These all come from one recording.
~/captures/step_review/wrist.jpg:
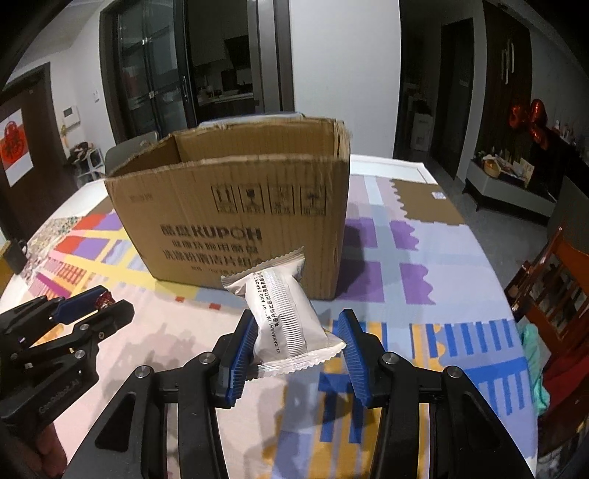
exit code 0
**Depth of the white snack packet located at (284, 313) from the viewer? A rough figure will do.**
0.10 m

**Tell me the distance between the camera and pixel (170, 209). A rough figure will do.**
0.17 m

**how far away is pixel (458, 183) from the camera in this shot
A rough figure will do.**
2.01 m

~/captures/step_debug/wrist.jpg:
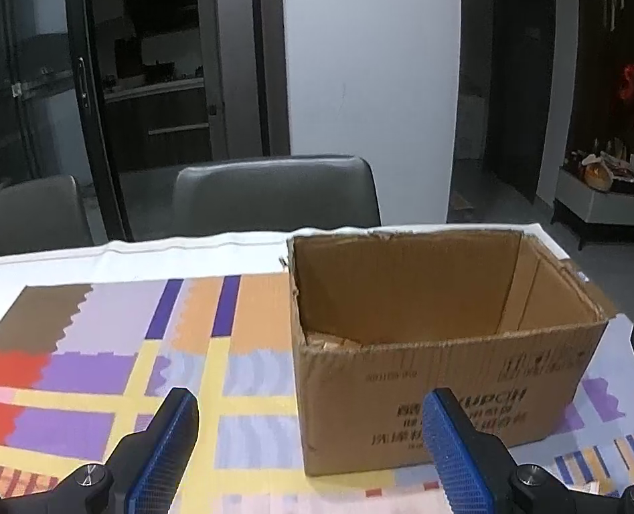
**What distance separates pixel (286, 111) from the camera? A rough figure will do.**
1.33 m

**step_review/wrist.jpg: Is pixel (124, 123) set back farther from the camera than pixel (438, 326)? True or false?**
true

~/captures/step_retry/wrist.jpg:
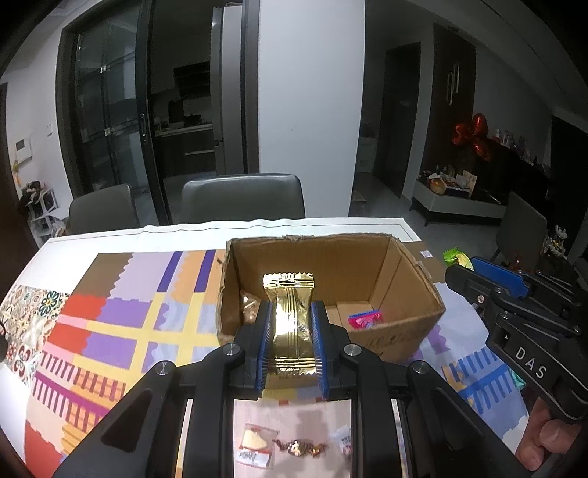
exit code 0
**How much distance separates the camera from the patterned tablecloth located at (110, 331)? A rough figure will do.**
0.31 m

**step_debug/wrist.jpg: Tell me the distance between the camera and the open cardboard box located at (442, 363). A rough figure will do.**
0.24 m

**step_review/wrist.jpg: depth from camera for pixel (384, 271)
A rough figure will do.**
0.26 m

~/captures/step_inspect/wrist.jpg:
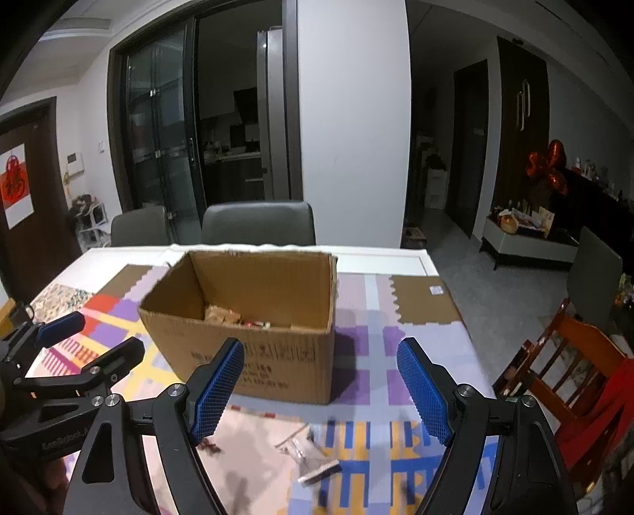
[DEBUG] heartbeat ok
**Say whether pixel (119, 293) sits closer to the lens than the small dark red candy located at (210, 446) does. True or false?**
false

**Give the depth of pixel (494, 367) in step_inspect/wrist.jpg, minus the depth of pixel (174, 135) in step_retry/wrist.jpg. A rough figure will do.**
-1.63 m

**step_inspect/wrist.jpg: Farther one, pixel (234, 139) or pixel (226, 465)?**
pixel (234, 139)

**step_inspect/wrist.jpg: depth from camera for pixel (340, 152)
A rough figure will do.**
1.20 m

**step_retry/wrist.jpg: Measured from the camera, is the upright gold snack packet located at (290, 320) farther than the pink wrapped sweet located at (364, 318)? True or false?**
false

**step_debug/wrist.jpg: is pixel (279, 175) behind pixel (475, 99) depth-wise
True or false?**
false

